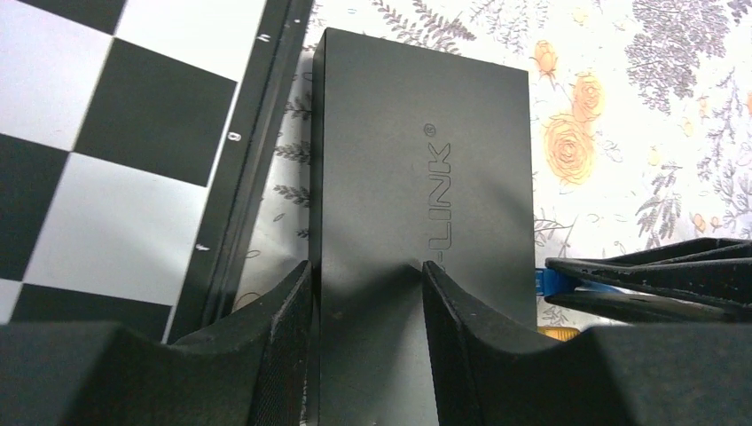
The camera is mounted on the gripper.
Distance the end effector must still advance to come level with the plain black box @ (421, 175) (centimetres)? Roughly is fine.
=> 3 centimetres in the pointing direction.
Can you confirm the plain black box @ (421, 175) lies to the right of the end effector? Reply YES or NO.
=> YES
